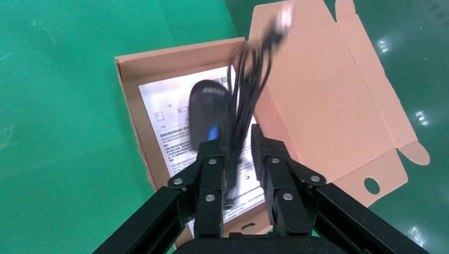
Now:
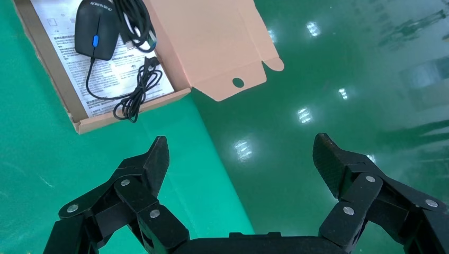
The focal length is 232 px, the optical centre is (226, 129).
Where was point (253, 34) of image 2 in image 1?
[385, 112]
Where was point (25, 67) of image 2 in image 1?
[130, 174]
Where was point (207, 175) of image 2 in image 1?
out of view
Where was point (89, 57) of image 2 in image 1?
[195, 155]
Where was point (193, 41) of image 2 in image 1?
[317, 133]
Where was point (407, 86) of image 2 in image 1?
out of view
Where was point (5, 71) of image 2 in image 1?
[111, 182]
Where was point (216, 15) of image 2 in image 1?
[342, 93]
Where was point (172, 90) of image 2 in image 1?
hidden
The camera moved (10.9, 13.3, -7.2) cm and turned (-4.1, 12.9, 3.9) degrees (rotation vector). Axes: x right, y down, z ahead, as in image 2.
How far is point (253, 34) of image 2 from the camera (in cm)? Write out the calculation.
Match in image 1: (385, 112)
Lens distortion: small
Without the rotation = (385, 112) rotated by (4.1, -12.9, -3.9) degrees = (317, 90)
Parallax in x = 317 - 253 = 64 px
Pixels from centre = 317 - 226 = 91 px
Depth = (focal length × move right - pixels from centre × move ahead) / parallax = (232 × 10.9 - 91 × (-7.2)) / 64 = (2528.8 - (-655.2)) / 64 = 3184 / 64 = 49.8 cm
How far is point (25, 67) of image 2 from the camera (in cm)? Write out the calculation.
Match in image 1: (130, 174)
Lens distortion: small
Without the rotation = (130, 174) rotated by (4.1, -12.9, -3.9) degrees = (66, 171)
Parallax in y = 171 - 67 = 104 px
Pixels from centre = 171 - 129 = 42 px
Depth = (focal length × move down - pixels from centre × move ahead) / parallax = (232 × 13.3 - 42 × (-7.2)) / 104 = (3085.6 - (-302.4)) / 104 = 3388 / 104 = 32.6 cm
